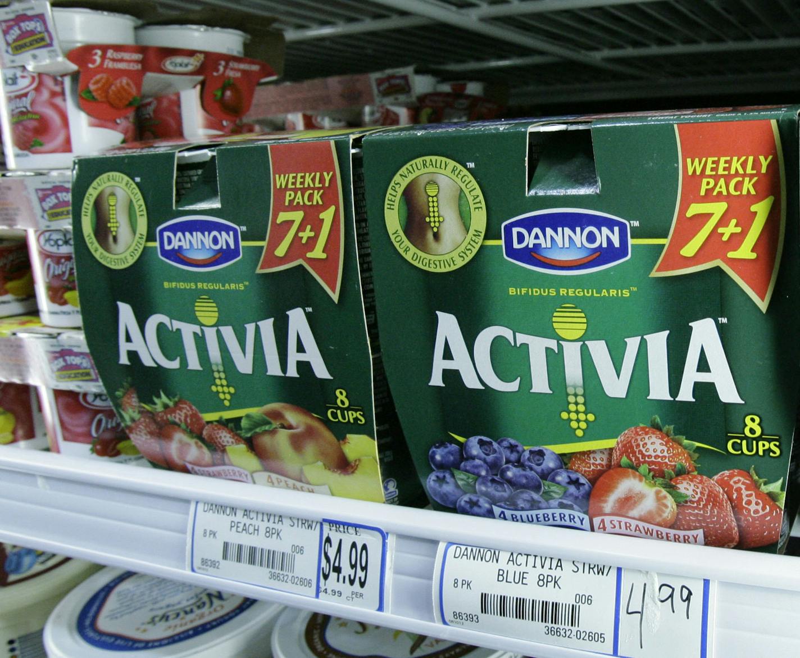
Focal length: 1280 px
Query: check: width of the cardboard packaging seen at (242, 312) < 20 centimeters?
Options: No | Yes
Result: Yes
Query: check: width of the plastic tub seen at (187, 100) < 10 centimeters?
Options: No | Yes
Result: Yes
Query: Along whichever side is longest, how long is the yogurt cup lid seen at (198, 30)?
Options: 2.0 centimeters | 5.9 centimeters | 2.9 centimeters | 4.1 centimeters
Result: 5.9 centimeters
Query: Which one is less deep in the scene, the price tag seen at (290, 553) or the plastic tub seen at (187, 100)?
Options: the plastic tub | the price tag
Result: the price tag
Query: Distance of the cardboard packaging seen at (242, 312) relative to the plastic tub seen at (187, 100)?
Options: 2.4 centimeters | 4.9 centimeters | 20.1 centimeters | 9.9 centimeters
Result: 20.1 centimeters
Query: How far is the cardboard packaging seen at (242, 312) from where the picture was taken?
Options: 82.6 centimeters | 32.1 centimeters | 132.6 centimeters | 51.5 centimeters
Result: 51.5 centimeters
